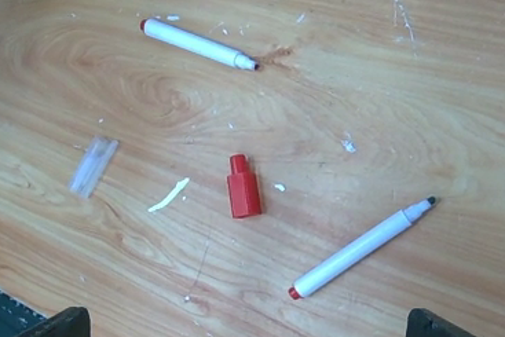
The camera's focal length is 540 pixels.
Q1. Would the tool's pointing direction hit within 4 cm of the white scrap at [182, 183]? True or false?
A1. False

Q2. Would the tool's pointing direction hit within 4.8 cm of the red cap at [241, 180]? True or false?
A2. False

Q3. What's the depth to the white scrap at [182, 183]? A rough figure will do.
A3. About 32 cm.

